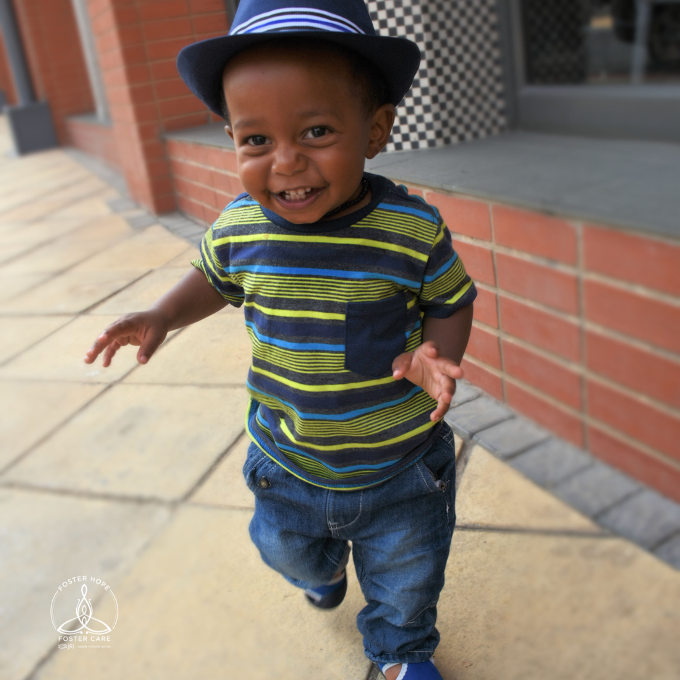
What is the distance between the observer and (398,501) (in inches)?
49.7

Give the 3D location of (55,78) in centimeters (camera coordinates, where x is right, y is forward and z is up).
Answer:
(-405, 1018, 372)

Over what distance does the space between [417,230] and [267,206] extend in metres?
0.24

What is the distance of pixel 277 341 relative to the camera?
47.6 inches

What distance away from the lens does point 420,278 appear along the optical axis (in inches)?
45.2

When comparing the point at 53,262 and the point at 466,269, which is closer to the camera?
the point at 466,269

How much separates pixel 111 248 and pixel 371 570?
10.9ft

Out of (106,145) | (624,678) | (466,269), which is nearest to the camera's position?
(624,678)

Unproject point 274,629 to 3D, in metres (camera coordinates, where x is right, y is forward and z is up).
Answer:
(-0.13, 1.42, -0.58)

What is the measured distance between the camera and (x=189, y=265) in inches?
135

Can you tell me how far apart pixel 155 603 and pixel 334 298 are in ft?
2.73

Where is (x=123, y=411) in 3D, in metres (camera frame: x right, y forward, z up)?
(-0.70, 2.31, -0.23)

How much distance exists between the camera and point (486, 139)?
8.25 feet

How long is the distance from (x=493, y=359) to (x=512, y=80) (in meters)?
1.15

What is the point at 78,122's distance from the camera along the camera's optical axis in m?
9.16

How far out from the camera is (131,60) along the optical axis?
172 inches

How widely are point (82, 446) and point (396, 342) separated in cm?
133

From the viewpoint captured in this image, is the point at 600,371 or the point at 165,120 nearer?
the point at 600,371

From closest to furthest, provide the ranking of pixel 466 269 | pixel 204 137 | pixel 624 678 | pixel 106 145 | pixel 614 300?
pixel 624 678 → pixel 614 300 → pixel 466 269 → pixel 204 137 → pixel 106 145

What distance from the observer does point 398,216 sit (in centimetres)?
115

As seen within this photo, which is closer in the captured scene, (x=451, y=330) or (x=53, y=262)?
(x=451, y=330)

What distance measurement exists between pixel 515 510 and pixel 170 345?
160cm

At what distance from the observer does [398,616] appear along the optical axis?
4.10 ft
